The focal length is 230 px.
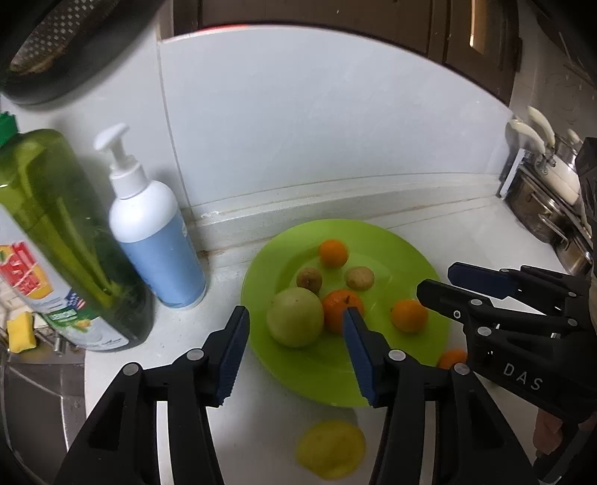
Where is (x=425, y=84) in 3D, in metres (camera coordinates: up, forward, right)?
(0.220, 0.201, 0.168)

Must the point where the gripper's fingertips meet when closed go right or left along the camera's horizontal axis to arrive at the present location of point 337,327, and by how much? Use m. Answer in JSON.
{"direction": "right", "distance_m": 0.036}

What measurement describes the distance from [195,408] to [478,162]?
56.7 centimetres

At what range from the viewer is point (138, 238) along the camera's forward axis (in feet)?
0.44

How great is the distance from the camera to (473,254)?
0.29 metres

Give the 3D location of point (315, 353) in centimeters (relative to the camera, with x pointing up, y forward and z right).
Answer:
(-8.8, 18.8, 1.7)

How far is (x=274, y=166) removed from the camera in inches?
9.46

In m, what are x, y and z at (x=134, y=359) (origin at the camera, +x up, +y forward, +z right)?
(-0.109, 0.174, -0.167)

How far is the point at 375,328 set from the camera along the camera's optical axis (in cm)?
20.8

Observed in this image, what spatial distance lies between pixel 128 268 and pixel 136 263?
0.03 m

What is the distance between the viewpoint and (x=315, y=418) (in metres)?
0.15

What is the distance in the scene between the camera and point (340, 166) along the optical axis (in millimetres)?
268

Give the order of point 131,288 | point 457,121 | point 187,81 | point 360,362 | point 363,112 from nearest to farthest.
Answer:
point 360,362 < point 187,81 < point 131,288 < point 363,112 < point 457,121

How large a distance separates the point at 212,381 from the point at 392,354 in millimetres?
65

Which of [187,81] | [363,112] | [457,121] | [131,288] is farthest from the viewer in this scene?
[457,121]

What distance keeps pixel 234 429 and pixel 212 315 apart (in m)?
0.12

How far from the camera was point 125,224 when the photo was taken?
12.7 centimetres

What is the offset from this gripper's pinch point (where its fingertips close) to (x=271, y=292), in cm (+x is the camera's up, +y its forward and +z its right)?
(-0.4, 9.2, -2.4)

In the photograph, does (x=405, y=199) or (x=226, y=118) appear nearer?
(x=226, y=118)

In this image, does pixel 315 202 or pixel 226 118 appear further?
pixel 315 202

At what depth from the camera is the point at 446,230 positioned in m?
0.32

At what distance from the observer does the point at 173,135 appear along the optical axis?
0.567 feet

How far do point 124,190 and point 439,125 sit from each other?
390 millimetres

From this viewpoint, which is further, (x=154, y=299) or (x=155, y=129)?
(x=154, y=299)

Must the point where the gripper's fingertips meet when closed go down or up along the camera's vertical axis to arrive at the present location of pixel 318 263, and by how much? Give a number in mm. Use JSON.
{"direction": "up", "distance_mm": 23}

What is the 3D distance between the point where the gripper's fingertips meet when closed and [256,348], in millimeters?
73

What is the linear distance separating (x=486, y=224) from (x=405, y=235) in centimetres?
23.8
